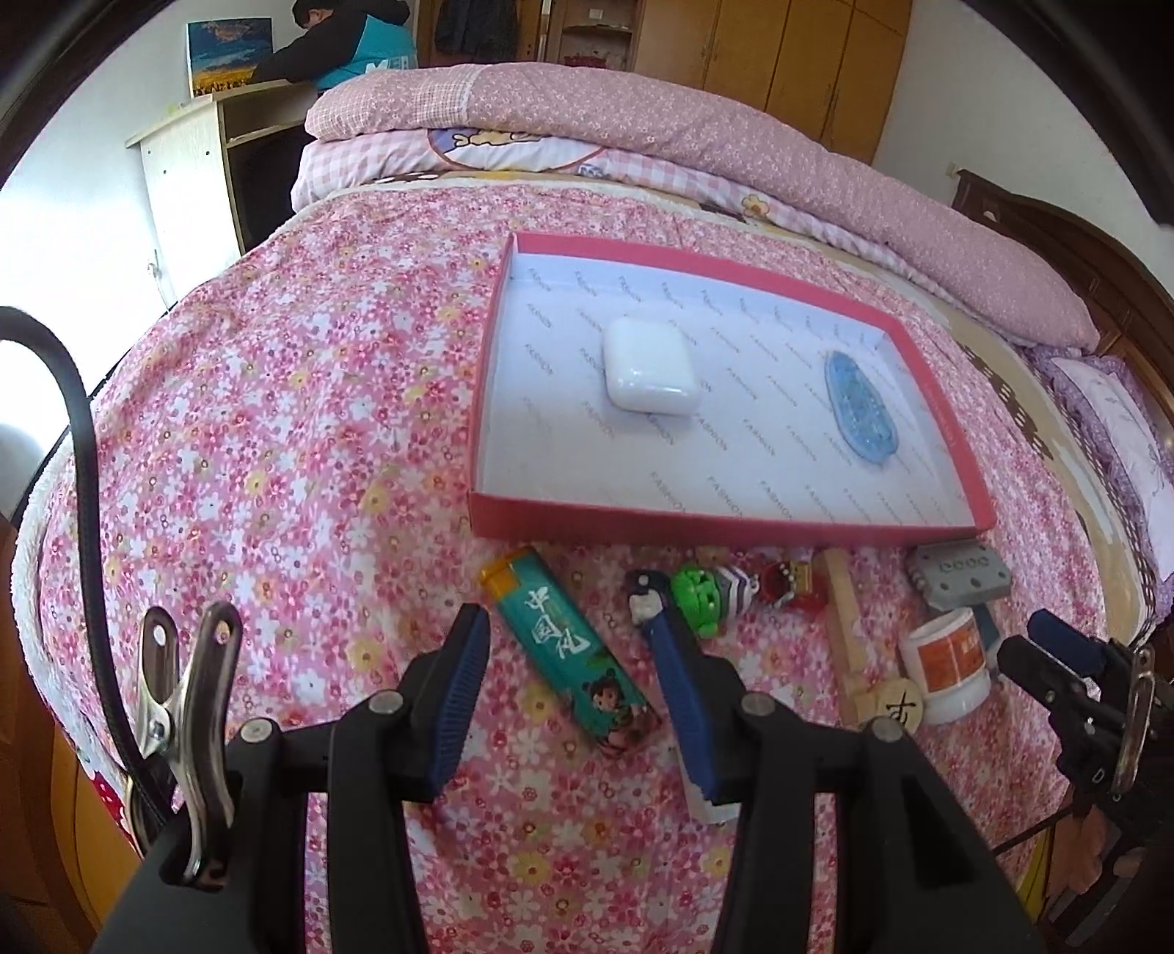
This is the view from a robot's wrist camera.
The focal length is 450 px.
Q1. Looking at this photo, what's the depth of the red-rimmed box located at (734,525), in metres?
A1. 0.147

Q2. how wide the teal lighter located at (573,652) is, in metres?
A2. 0.023

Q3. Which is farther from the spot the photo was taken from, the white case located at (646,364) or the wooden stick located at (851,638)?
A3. white case

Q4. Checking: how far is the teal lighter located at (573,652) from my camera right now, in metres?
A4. 0.139

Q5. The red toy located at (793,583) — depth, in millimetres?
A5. 152

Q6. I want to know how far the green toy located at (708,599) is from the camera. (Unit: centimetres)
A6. 14.7

